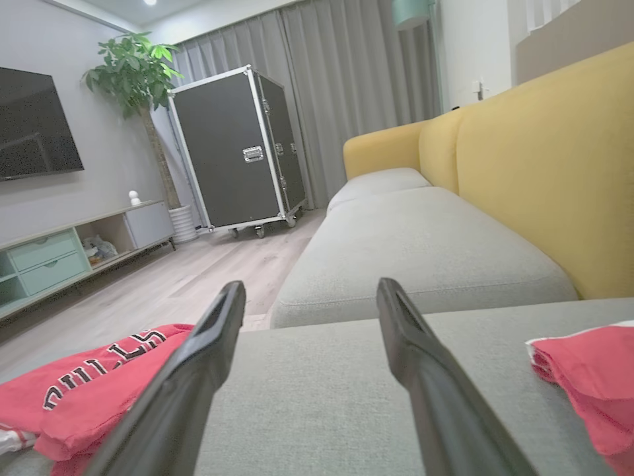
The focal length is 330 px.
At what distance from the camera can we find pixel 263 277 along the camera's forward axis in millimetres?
1817

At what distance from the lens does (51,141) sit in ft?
7.616

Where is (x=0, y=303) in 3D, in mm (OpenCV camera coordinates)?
(-1793, 364, 1713)

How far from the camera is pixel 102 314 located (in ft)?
5.822

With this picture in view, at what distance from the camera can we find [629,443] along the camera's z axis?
0.156 m

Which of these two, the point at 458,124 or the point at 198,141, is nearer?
the point at 458,124

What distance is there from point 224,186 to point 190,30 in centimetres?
196.8

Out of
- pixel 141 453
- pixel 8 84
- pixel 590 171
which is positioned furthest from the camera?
pixel 8 84

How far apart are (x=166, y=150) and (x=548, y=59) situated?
346.0cm

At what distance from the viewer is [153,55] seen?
308.6cm

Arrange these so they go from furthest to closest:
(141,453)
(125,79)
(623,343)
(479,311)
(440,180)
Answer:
(125,79)
(440,180)
(479,311)
(623,343)
(141,453)

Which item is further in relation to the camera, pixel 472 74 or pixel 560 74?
pixel 472 74

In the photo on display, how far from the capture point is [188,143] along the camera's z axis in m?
2.696

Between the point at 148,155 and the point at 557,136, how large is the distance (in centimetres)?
363.9

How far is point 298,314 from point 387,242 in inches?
11.35

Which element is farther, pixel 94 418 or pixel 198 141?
pixel 198 141

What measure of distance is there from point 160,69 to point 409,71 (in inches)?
94.01

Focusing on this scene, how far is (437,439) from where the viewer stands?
0.065m

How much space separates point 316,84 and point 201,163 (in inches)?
61.72

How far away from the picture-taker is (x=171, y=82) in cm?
324.3

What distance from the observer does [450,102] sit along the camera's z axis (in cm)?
294.7

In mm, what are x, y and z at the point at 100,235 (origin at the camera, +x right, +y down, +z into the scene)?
(-1788, -26, 2618)

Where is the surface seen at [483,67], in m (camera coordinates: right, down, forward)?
(0.951, -0.973, 1.941)
